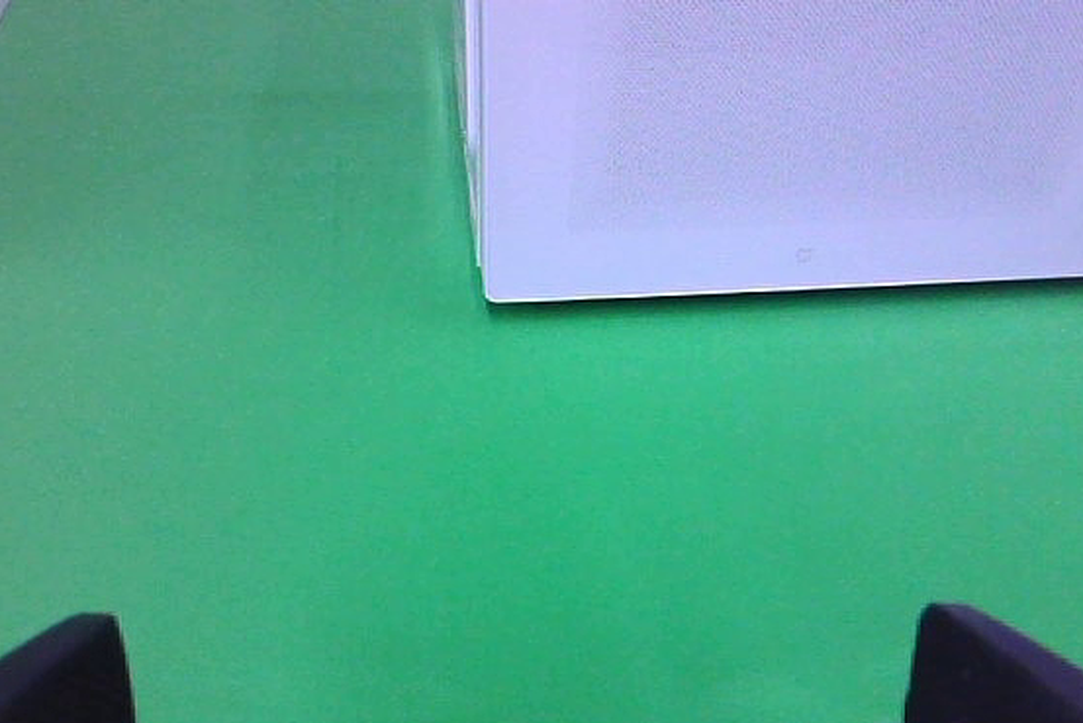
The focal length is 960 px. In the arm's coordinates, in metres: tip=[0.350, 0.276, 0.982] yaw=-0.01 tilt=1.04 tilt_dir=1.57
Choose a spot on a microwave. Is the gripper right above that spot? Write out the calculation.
Microwave: pixel (803, 147)
Going straight down, the gripper lands: below the picture
Offset right in the picture ≈ 0.146 m
Offset up in the picture ≈ 0.379 m
Picture right, in the arm's axes = (cos(yaw), sin(yaw)) = (cos(-0.01), sin(-0.01)) = (1.000, -0.010)
Picture up, in the arm's axes = (-sin(yaw), cos(yaw)) = (0.010, 1.000)
Move = offset right * picture right + offset up * picture up = 0.146 * (1.000, -0.010) + 0.379 * (0.010, 1.000) = (0.150, 0.378) m
Target = tip + move = (0.350, 0.276) + (0.150, 0.378) = (0.500, 0.654) m
Length of the move = sqrt(0.150^2 + 0.378^2) = 0.407 m
Lined up (within 0.02 m)? 0.407 >= 0.02, so no
